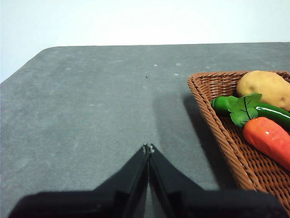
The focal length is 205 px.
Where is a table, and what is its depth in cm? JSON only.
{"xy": [90, 104], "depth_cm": 40.5}
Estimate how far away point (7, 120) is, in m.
0.362
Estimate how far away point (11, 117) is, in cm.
37.2
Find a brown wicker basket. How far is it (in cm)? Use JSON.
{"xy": [217, 122], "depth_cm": 24.9}
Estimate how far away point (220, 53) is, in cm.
66.5
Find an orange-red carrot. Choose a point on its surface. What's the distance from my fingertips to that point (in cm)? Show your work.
Where the fingertips would meet: at (148, 150), depth ~ 13.3 cm
Orange-red carrot: at (269, 139), depth ~ 25.4 cm
Ahead = object depth - fingertip depth = 25.4 - 13.3 = 12.1 cm
Right of the fingertips ~ 14.8 cm
Down from the fingertips ~ 1.0 cm
Straight-line distance = sqrt(ahead**2 + right**2 + down**2) = sqrt(12.1**2 + 14.8**2 + 1.0**2) = 19.1 cm
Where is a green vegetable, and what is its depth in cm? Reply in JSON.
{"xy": [271, 113], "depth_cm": 31.3}
